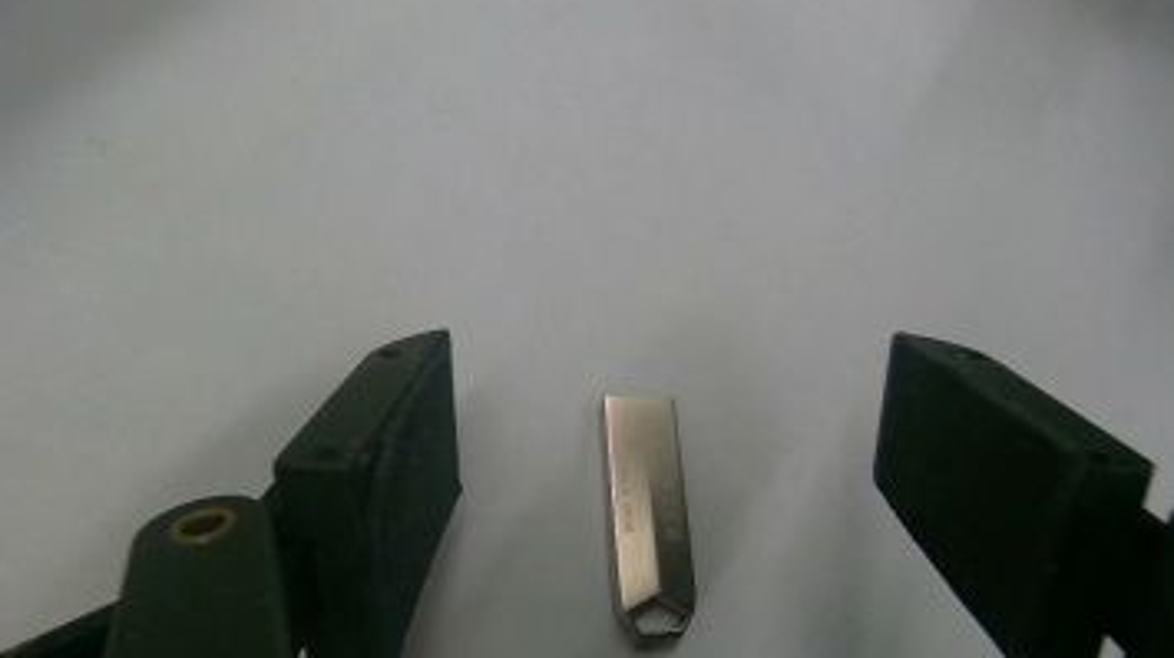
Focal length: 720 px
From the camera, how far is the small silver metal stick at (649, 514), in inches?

4.6 in

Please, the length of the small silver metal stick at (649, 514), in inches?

1.6 in

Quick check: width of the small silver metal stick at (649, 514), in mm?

12 mm

